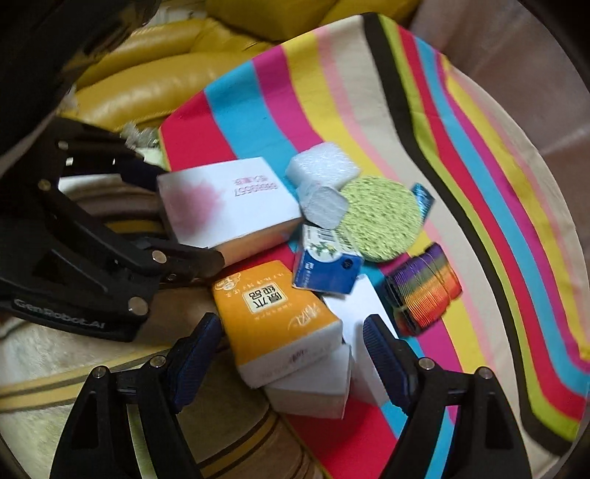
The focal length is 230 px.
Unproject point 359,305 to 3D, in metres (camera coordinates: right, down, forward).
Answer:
(0.042, 0.031, 0.134)

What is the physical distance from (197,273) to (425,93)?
17.14 inches

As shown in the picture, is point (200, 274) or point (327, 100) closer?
point (200, 274)

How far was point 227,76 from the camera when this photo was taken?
20.1 cm

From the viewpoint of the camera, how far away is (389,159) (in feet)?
0.852

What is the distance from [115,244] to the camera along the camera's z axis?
0.064 metres

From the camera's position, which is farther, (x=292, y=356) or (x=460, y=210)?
(x=460, y=210)

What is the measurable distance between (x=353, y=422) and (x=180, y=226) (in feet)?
0.615

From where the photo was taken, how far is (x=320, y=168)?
0.192m

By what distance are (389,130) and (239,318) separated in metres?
0.316

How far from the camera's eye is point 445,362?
0.568 feet

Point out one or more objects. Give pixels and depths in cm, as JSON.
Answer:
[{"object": "rainbow strap", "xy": [424, 287], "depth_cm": 15.9}, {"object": "orange pack", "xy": [273, 309], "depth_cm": 11.2}]

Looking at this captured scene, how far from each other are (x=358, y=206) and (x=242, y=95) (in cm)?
19.4

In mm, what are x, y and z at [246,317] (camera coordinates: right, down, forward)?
(-22, 31, 110)

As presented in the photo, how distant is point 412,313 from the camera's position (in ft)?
0.508

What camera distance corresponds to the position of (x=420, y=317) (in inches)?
6.00

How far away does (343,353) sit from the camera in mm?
111

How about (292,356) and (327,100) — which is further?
(327,100)
